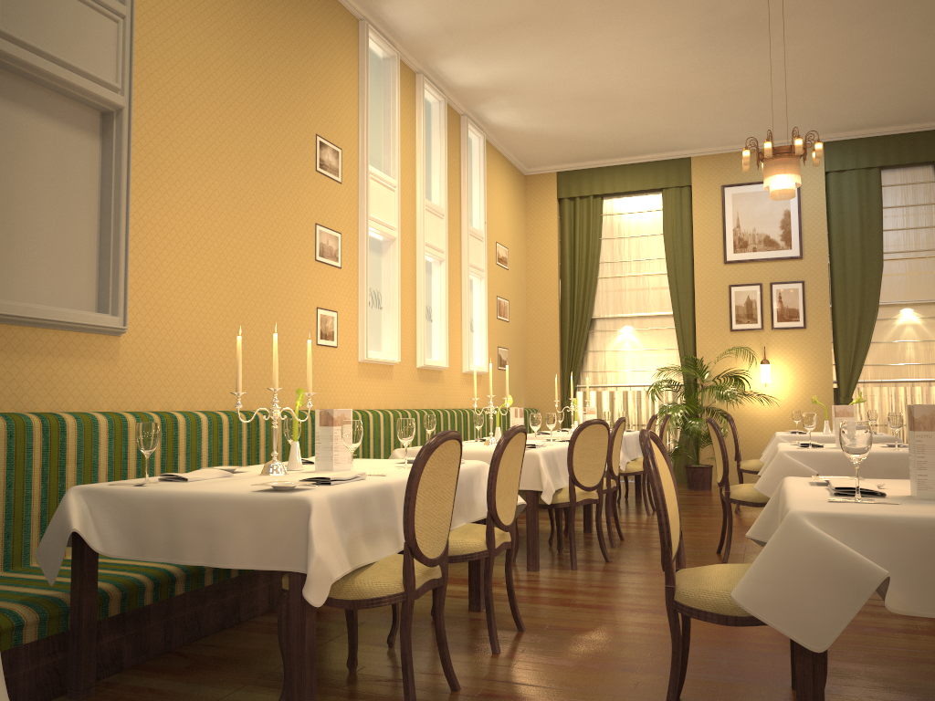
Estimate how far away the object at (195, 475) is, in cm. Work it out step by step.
Edges: (157, 480), (231, 472)
Real size ≈ 29.7 cm
Size in the image = √((231 - 157)² + (480 - 472)²) = 74 px
Focal length ≈ 810 px
Depth = focal length · real size / size in the image = 810 · 29.7 / 74 = 325.1 cm
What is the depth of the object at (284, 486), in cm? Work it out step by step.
Edges: (251, 484), (318, 486)
Real size ≈ 22.7 cm
Size in the image = √((318 - 251)² + (486 - 484)²) = 67 px
Depth = focal length · real size / size in the image = 810 · 22.7 / 67 = 274.4 cm
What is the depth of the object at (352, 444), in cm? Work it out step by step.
Edges: (352, 419), (351, 465)
Real size ≈ 18.6 cm
Size in the image = √((352 - 351)² + (465 - 419)²) = 46 px
Depth = focal length · real size / size in the image = 810 · 18.6 / 46 = 327.5 cm
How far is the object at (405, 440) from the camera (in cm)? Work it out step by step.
Edges: (406, 417), (406, 468)
Real size ≈ 23.1 cm
Size in the image = 468 - 417 = 51 px
Depth = focal length · real size / size in the image = 810 · 23.1 / 51 = 366.9 cm
